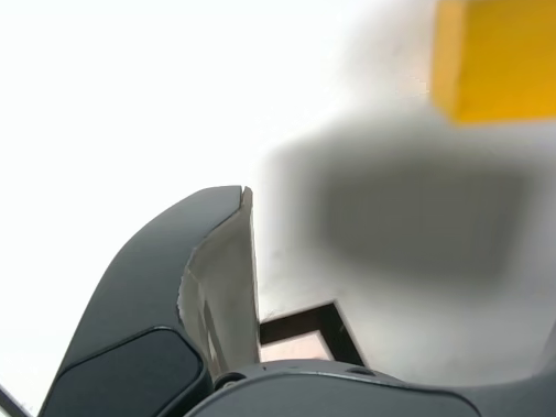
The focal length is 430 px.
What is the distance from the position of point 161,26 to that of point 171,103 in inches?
1.30

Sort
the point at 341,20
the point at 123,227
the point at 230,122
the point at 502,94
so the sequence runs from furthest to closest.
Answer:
1. the point at 123,227
2. the point at 230,122
3. the point at 341,20
4. the point at 502,94

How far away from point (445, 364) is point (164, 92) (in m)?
0.218

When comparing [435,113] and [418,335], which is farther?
[418,335]

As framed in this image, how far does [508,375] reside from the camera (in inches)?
10.02

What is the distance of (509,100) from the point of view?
0.496ft

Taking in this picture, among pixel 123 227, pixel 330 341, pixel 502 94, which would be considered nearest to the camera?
pixel 502 94

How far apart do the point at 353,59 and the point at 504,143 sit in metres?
0.076

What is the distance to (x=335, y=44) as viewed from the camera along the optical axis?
0.184 metres

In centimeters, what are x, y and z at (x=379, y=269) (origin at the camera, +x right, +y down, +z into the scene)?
(5.3, 3.2, 23.1)

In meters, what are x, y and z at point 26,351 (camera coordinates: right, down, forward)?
(-0.179, 0.102, 0.288)

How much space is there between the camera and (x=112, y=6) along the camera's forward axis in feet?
0.605

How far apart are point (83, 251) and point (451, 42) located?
0.697 feet

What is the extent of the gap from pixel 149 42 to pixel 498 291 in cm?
21.2

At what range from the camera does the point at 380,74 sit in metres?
0.188

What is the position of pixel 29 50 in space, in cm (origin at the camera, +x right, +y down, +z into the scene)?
(-11.6, -7.4, 19.6)

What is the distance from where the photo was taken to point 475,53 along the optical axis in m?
0.146

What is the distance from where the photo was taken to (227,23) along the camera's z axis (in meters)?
0.184

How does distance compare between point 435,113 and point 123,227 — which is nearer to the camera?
point 435,113

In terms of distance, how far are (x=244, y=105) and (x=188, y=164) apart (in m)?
0.042

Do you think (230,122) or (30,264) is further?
(30,264)

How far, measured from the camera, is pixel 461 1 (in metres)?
0.146

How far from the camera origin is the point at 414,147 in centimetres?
20.1
